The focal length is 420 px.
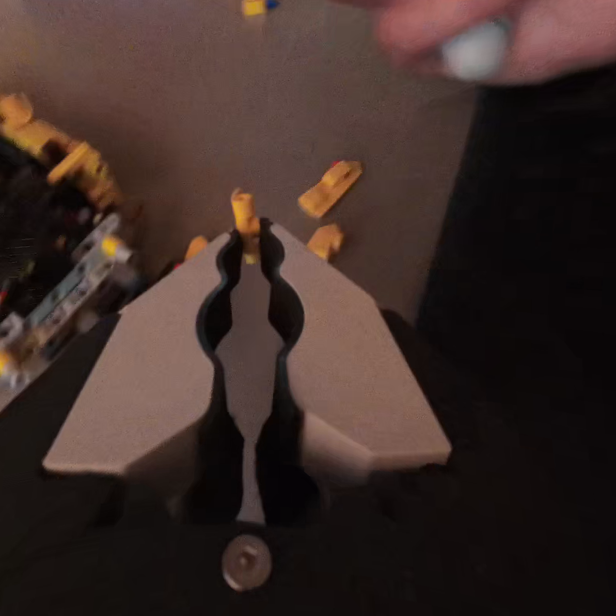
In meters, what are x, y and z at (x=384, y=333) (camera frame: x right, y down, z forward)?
(0.016, 0.005, 0.094)

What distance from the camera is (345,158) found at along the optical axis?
22.3cm

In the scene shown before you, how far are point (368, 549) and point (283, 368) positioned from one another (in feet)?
0.117

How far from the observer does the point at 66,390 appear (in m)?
0.073

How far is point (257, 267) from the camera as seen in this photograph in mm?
200

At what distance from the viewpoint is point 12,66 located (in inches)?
11.15

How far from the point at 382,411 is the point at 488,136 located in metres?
0.178

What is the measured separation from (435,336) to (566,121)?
0.122 metres

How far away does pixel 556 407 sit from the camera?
0.149 meters

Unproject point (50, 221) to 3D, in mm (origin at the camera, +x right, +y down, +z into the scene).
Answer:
(-111, -38, 163)

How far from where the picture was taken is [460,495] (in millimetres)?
67

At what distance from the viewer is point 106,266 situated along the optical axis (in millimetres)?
176

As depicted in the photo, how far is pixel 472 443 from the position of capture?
0.074 m

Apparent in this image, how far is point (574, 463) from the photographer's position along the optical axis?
142 millimetres

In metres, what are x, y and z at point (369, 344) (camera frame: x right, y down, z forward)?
(0.012, 0.007, 0.090)

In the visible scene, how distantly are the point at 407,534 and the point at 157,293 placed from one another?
0.071 metres
